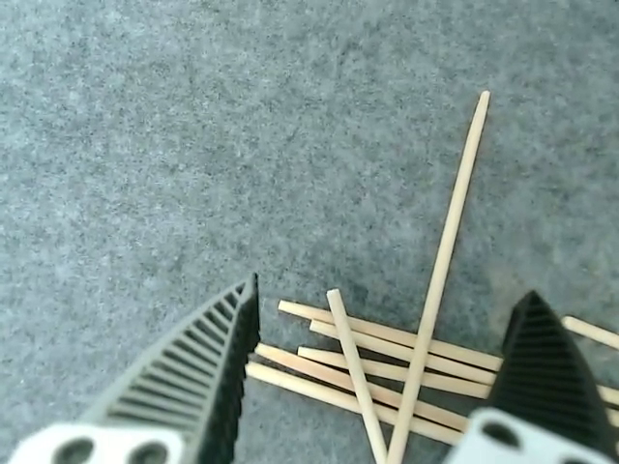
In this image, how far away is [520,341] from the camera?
10.4 cm

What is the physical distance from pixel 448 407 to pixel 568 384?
9.2 centimetres

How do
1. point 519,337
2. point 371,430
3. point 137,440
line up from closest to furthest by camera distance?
point 137,440
point 519,337
point 371,430

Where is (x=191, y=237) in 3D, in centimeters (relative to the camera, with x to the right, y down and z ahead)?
(-4.3, 0.3, 17.4)

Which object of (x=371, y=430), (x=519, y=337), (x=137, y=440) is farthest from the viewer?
(x=371, y=430)

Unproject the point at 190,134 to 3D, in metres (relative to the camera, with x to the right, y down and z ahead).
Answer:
(-0.044, -0.038, 0.176)

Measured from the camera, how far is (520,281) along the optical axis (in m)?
0.182

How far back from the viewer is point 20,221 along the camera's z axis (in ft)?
0.559

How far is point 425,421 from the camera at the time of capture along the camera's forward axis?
0.549ft

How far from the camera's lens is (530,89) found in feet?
0.615

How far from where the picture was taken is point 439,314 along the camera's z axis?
7.03 inches

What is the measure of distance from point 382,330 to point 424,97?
0.319 feet

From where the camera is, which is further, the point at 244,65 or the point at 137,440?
the point at 244,65

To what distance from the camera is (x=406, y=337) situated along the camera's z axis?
17.1cm

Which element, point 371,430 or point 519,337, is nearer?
point 519,337

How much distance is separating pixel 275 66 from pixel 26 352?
147 millimetres

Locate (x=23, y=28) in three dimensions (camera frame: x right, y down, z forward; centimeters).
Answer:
(-11.0, -8.0, 17.5)

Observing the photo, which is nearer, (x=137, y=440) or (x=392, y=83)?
(x=137, y=440)

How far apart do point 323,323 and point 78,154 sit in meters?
0.116

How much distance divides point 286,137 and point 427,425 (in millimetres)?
124

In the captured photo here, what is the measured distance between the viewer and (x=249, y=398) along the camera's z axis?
16.9 centimetres

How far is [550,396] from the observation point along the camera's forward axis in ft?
0.283

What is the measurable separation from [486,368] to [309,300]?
0.075 meters
